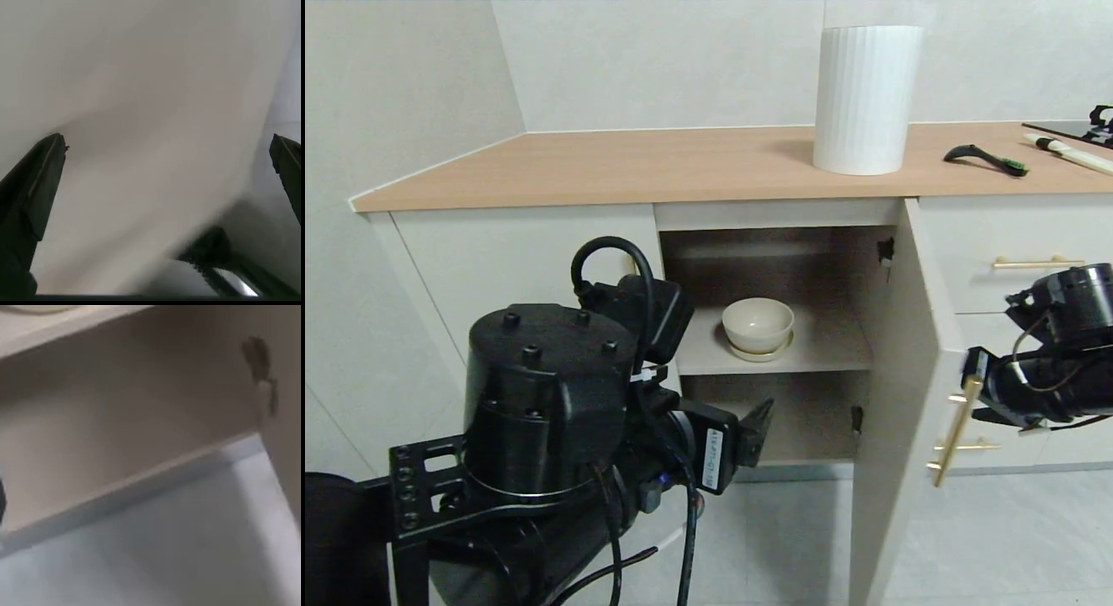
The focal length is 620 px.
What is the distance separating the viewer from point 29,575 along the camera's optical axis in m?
0.86

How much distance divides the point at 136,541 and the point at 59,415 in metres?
0.21

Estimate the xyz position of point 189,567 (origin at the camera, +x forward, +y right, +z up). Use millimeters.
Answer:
(860, 56, -158)

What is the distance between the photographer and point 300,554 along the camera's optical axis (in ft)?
2.83

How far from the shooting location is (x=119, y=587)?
850 mm

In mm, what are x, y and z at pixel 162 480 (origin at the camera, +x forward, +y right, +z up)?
(915, 20, -38)

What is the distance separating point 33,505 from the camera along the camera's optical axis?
0.80 m

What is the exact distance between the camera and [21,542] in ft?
2.86

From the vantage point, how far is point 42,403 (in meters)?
0.88

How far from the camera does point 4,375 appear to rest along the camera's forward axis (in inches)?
35.22

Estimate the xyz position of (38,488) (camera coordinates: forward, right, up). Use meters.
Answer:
(0.808, -0.144, -0.043)

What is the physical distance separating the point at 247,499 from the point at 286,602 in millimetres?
164

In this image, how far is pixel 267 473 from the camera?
91.7 centimetres

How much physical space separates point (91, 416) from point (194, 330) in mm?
210

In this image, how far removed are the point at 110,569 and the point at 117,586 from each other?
0.087 feet

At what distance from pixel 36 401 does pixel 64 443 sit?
82 millimetres

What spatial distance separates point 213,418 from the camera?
33.48 inches
